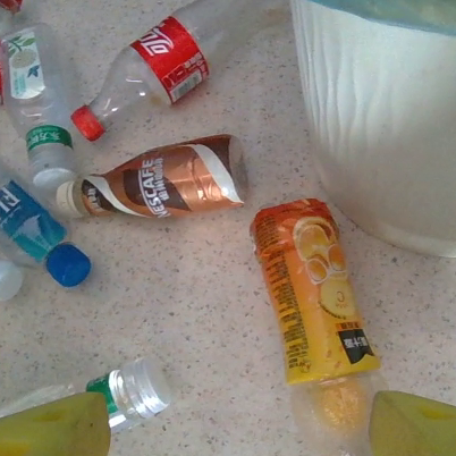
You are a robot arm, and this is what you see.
For the fingertips to be even with the bin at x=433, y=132, the arm must advance 4.6 inches.
In this image, the bin sits on the gripper's right.
Of the brown bottle at x=168, y=176 and the cola bottle at x=145, y=69, the fingertips are closer to the brown bottle.
The separation between the fingertips and the blue-capped bottle at x=3, y=207 measures 13.0 inches.
Aligning the TCP with the orange bottle at x=312, y=289 requires a shift to the right.
Counting only the direction the gripper points, the orange bottle at x=312, y=289 is ahead of the jaw tips by 7.0 inches.
